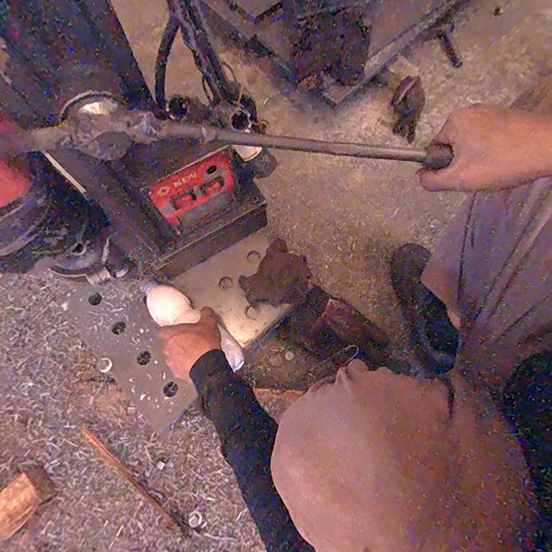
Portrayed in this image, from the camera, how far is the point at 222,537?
0.608m

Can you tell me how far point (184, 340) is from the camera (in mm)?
494

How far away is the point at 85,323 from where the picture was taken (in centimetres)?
61.5

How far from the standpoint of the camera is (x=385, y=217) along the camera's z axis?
81.2cm

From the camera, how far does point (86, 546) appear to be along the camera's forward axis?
1.996 ft

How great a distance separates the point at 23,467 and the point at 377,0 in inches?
46.78

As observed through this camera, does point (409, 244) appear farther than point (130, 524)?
Yes

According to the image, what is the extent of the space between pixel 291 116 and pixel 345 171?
0.218m

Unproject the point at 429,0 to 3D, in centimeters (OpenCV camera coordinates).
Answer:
(32.9, -58.9, 70.8)

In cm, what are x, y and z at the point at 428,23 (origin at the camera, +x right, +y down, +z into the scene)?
(37.2, -61.4, 80.5)

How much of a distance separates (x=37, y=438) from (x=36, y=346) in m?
0.185

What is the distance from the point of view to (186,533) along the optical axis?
61.1 cm

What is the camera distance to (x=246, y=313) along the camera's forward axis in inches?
24.27

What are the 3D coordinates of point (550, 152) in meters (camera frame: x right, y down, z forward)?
(0.221, -0.100, 0.267)

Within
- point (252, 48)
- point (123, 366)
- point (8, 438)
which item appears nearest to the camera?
point (123, 366)

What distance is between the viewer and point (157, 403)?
584mm

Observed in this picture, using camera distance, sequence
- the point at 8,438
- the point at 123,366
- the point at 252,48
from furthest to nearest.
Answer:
the point at 252,48
the point at 8,438
the point at 123,366

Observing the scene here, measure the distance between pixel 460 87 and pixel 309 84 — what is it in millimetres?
477

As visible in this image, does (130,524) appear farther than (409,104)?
No

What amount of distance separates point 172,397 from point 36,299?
409 mm

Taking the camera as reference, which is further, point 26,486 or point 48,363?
point 48,363

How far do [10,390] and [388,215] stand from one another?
915mm

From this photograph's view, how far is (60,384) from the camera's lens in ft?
2.249
